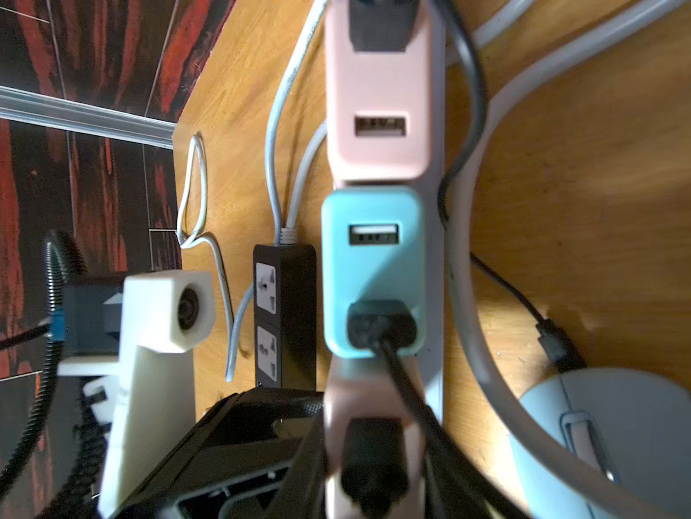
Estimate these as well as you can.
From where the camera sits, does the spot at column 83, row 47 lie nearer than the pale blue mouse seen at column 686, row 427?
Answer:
no
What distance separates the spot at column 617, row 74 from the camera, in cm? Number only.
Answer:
8.7
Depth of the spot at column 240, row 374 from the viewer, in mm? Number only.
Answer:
368
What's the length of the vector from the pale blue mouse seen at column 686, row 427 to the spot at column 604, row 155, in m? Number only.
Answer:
0.078
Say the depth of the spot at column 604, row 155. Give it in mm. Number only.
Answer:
91
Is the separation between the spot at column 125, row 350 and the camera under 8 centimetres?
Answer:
no
